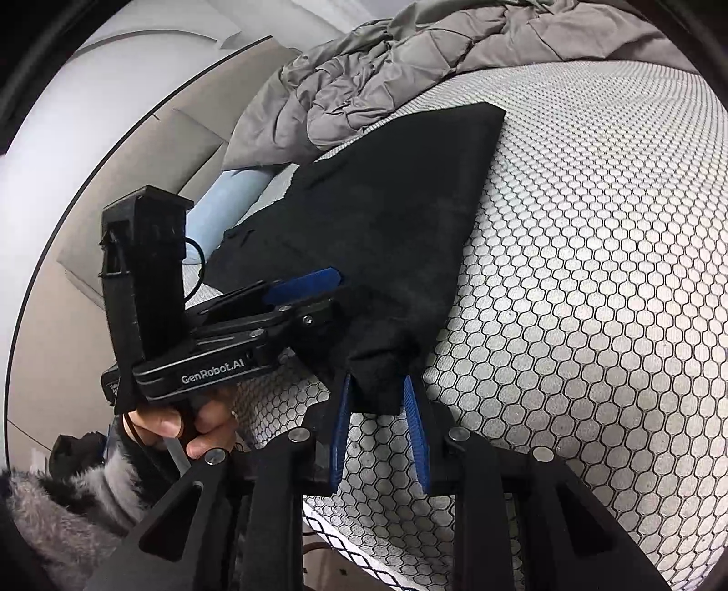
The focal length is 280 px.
The estimated distance from the light blue roll at x=228, y=205 to the mattress at x=592, y=273 is 880 mm.
The light blue roll at x=228, y=205 appears at a camera distance of 715 mm.
The bed at x=576, y=227 and point x=244, y=151 are 900 mm apart.
In this photo, of point x=244, y=151 and point x=524, y=390, the one closer to the camera is point x=524, y=390.
